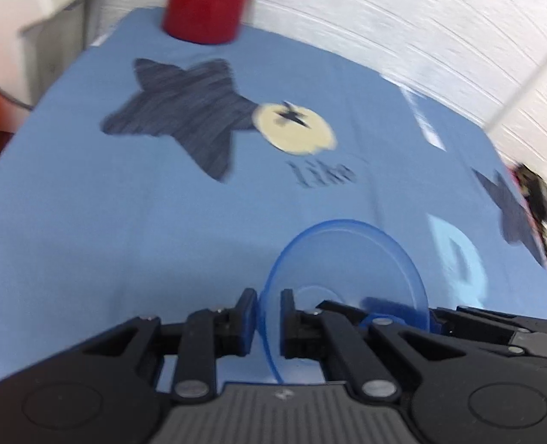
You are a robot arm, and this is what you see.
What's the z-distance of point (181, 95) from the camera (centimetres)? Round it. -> about 36 centimetres
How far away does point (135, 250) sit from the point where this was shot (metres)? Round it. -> about 0.24 metres
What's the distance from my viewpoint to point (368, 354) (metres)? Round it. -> about 0.07 metres
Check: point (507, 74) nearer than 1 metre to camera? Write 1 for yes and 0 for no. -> 1
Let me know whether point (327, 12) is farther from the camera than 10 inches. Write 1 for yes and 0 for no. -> 1
